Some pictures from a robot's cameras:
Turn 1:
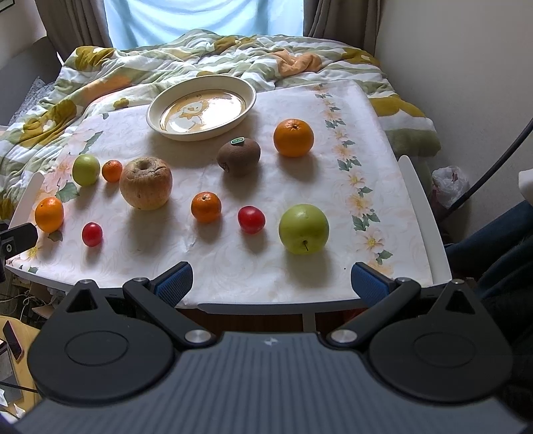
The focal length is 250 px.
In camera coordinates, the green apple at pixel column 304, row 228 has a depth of 24 cm.
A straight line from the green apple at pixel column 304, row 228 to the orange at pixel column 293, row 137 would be 14 cm long.
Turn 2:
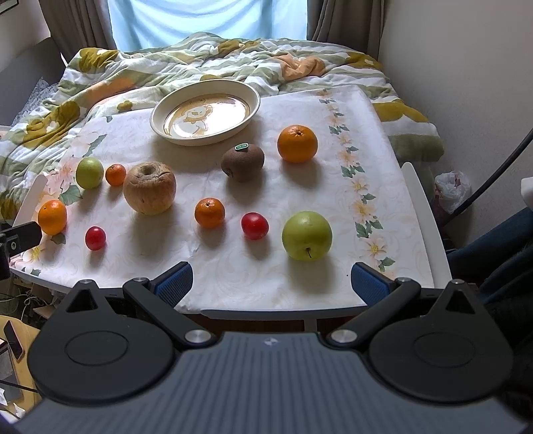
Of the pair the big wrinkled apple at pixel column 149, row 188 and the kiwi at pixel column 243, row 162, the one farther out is the kiwi.
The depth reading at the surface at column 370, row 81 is 83 cm.
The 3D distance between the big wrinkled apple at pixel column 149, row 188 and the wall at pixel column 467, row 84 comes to 93 cm.
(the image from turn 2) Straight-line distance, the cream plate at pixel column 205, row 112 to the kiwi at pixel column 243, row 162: 19 cm.
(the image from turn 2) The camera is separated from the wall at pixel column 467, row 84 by 55 cm.
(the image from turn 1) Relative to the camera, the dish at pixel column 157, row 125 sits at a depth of 38 cm.
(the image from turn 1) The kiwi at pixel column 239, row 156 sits 31 cm from the camera.
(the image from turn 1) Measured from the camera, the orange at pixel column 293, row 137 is 32 cm away.
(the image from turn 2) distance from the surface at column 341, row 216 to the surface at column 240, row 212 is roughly 13 cm
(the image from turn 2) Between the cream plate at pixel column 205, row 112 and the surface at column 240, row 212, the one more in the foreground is the surface at column 240, row 212.
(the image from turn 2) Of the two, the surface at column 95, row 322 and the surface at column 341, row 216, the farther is the surface at column 341, row 216.
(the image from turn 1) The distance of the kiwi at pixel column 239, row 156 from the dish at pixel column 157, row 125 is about 19 cm.
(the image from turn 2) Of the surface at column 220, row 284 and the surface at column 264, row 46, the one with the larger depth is the surface at column 264, row 46.
